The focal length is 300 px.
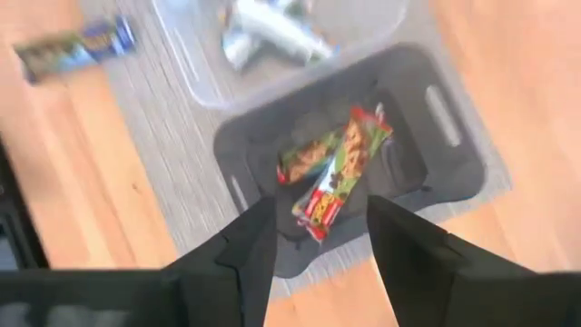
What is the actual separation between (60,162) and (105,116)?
7.1 centimetres

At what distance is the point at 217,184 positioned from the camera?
31.5 cm

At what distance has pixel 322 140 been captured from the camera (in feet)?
0.941

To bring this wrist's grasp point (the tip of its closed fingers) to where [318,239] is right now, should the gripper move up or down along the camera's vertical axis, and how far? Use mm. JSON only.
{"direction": "down", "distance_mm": 56}

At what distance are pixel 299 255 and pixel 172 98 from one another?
214 millimetres

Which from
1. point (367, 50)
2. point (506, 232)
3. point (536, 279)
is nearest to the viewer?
point (536, 279)

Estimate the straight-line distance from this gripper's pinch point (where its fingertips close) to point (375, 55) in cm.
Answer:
18.0

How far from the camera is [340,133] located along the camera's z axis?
0.285 metres

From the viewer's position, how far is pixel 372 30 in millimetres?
319

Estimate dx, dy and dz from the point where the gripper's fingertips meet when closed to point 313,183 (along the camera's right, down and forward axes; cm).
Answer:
(1.4, 0.3, 19.5)

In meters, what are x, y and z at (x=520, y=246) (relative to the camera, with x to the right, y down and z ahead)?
(0.243, 0.089, 0.306)

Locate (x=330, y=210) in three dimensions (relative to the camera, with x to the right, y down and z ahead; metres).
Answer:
(0.038, 0.044, 0.272)

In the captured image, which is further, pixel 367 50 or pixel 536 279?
pixel 367 50

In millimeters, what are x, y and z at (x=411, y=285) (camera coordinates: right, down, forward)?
(31, 32, 75)

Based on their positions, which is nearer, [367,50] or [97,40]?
[367,50]

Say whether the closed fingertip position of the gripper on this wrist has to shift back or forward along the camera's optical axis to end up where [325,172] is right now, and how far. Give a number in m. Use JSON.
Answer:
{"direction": "forward", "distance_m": 0.166}

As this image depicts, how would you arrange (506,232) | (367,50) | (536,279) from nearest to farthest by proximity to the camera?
1. (536,279)
2. (367,50)
3. (506,232)

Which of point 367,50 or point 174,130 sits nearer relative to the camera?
point 367,50

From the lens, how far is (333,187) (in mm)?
267

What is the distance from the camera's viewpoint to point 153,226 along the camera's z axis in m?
0.314

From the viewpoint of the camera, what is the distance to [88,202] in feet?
1.045

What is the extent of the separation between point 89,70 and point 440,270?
1.285ft

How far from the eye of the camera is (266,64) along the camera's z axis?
0.321m

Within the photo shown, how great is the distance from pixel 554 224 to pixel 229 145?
0.347m

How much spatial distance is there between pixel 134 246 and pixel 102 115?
149 millimetres

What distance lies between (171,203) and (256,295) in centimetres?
26.1

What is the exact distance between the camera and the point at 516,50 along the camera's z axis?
31.8 cm
